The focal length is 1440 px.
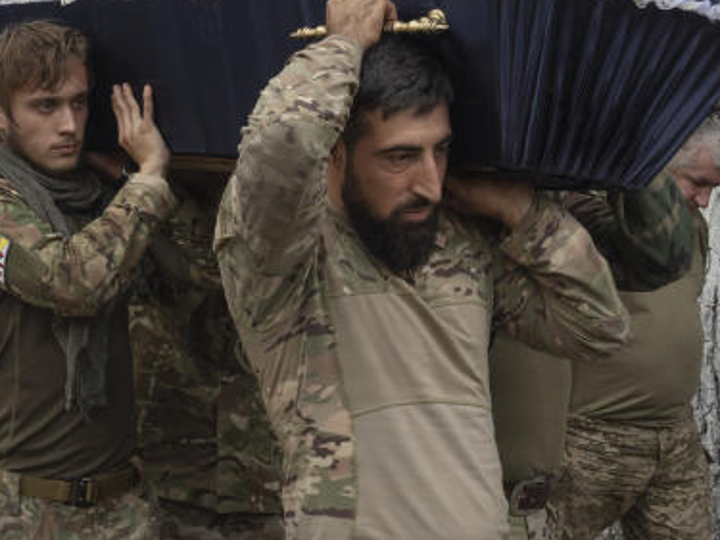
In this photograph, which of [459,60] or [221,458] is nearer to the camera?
[459,60]

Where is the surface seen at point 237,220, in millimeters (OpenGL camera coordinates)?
(-222, 90, -2573)

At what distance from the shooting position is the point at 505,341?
318cm

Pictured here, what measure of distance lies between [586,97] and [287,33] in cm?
62

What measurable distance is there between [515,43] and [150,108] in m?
0.96

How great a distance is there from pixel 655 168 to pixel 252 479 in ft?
4.67

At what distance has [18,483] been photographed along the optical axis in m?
3.21

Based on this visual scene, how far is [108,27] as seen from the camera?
10.6ft

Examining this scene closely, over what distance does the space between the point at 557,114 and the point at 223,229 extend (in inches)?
25.5

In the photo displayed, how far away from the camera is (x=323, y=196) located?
8.54 ft

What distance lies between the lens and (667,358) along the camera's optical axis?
4745 millimetres

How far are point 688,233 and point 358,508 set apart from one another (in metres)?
0.99

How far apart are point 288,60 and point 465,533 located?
96 centimetres

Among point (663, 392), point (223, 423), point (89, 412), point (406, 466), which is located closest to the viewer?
point (406, 466)

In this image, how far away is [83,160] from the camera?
3.52 m

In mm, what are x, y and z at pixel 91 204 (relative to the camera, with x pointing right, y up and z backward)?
(-640, 155, -3381)

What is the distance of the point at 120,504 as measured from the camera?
3271 mm

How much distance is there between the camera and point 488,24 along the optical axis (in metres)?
2.59

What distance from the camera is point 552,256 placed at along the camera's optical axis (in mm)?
2800

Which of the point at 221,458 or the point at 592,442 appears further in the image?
the point at 592,442

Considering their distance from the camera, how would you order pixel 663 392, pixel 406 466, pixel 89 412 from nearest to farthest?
pixel 406 466 < pixel 89 412 < pixel 663 392

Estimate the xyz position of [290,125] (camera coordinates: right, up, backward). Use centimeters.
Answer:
(-12, 24, -242)

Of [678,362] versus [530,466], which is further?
[678,362]
